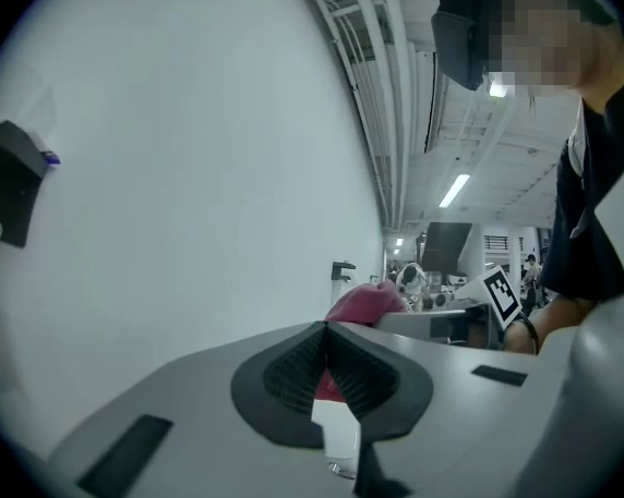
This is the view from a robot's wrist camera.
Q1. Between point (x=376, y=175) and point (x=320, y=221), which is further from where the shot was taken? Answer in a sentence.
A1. Point (x=376, y=175) is farther.

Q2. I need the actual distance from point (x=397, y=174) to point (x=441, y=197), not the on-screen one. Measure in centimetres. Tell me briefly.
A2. 161 centimeters or so.

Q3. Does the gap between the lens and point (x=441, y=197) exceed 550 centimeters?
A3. no

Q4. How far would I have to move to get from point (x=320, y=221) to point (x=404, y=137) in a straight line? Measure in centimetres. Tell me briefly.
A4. 154 centimeters or so.

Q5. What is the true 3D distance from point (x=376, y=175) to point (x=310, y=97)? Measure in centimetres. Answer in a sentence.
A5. It's about 184 centimeters.

